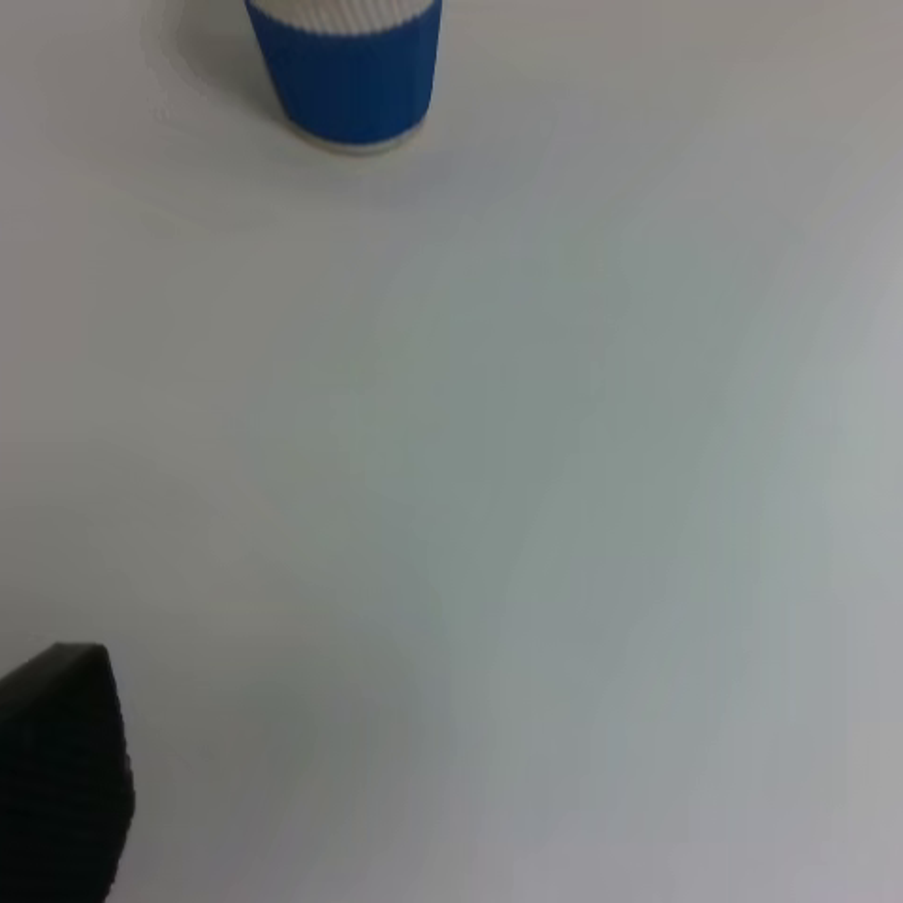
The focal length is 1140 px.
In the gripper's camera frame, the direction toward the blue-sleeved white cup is up.
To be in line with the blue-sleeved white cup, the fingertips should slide 5.6 cm left.
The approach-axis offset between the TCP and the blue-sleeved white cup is 23.0 cm.
